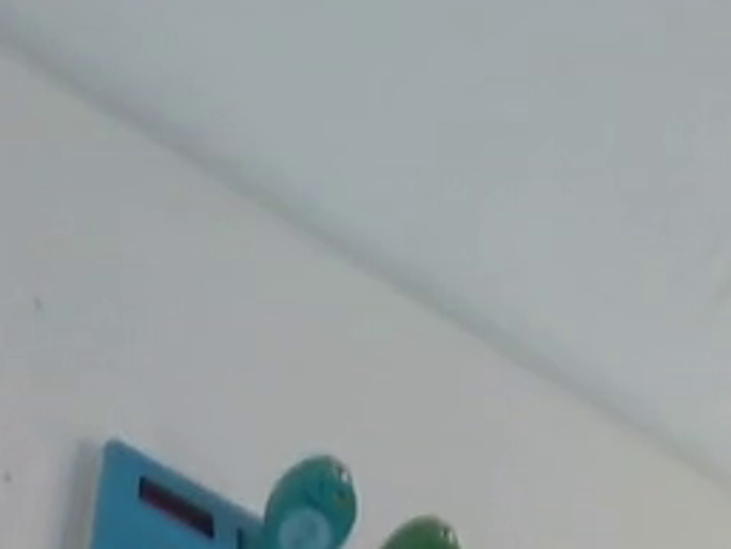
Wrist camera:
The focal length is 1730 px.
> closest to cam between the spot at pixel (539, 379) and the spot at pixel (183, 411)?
spot at pixel (183, 411)
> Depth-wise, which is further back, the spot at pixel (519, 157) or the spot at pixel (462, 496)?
spot at pixel (519, 157)
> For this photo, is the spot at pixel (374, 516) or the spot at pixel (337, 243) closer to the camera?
spot at pixel (374, 516)
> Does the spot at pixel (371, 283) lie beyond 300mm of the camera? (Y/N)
Y
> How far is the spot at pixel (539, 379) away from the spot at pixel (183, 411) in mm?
317
